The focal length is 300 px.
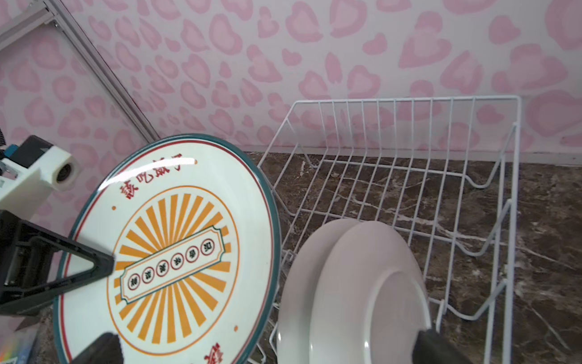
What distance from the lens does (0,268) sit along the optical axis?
0.212m

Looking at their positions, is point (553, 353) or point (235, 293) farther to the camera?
point (553, 353)

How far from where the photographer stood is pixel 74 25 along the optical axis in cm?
65.5

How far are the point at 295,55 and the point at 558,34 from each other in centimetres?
34.9

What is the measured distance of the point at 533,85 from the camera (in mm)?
438

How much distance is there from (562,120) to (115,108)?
93.5 cm

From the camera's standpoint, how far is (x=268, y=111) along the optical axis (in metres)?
0.649

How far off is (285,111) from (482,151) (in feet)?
1.165

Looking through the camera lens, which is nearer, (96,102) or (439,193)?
(439,193)

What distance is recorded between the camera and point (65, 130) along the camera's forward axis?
0.684 m

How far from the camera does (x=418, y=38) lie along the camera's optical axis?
443 millimetres

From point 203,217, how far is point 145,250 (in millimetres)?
61

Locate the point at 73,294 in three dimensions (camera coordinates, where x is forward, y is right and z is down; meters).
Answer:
(0.244, -0.188, 0.090)

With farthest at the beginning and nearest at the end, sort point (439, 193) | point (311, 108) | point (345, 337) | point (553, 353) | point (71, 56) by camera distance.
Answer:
point (71, 56) > point (311, 108) > point (439, 193) > point (553, 353) > point (345, 337)

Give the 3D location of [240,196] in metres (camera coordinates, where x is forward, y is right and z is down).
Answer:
(0.228, -0.040, 0.011)

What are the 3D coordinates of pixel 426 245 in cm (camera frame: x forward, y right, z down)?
(44.3, 18.8, 8.3)

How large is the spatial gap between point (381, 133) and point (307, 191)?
0.172 meters

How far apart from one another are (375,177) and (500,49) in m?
0.239

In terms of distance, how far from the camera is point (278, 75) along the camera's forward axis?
575 millimetres

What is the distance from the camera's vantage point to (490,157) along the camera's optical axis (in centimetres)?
50.5

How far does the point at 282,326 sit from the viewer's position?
25.3cm

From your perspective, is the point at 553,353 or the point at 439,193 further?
the point at 439,193

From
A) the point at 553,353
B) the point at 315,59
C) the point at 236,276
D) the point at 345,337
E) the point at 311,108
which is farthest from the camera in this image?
the point at 311,108
